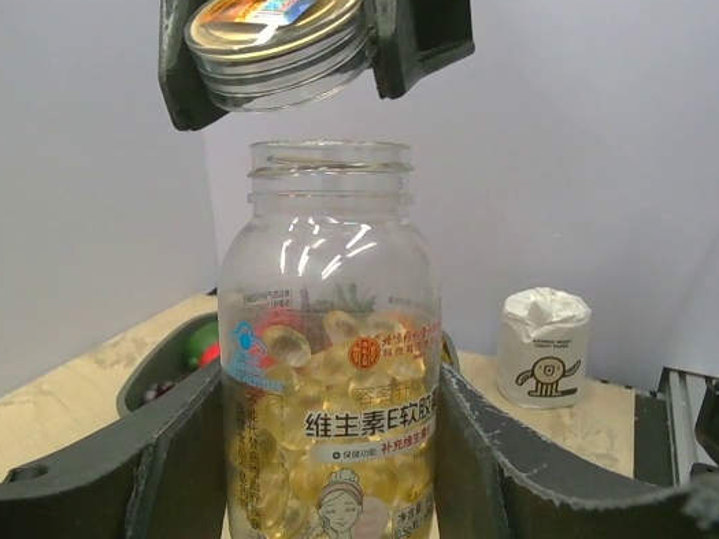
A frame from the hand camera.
**Point 552,121 is how far from the camera? Reply in plain English.**
As far as I can tell, point 552,121 is 65.0 centimeters from the camera.

**From where this photo was taken, how far away is point 169,375? Reply in plain English.**
The camera is separated from point 169,375 by 63.1 centimeters.

**Compare the depth of point 599,416 and point 367,18; which is closer to the camera? Reply in plain English.**
Comparing how far point 599,416 and point 367,18 are from the camera, the nearer is point 367,18.

